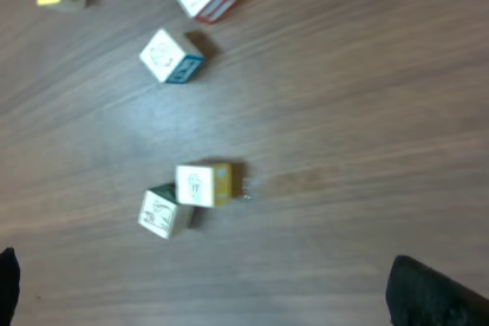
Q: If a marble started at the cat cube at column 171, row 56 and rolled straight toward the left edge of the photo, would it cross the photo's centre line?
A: No
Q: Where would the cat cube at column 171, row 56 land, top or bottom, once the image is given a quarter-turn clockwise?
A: Top
